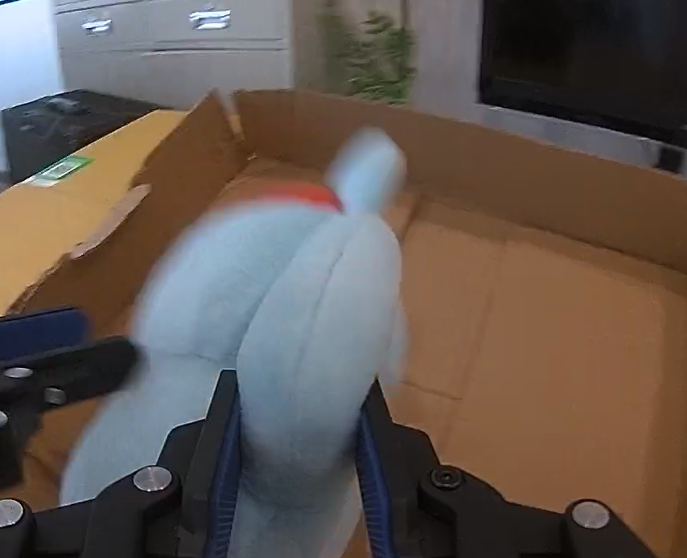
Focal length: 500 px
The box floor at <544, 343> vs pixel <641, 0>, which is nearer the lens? The box floor at <544, 343>
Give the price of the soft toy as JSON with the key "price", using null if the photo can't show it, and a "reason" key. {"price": null, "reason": "The photo doesn't show what the toy cost."}
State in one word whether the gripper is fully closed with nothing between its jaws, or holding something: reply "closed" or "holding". Holding
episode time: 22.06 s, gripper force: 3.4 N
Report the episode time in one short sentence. The episode time is 22.06 s.
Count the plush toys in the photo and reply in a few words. One plush toy
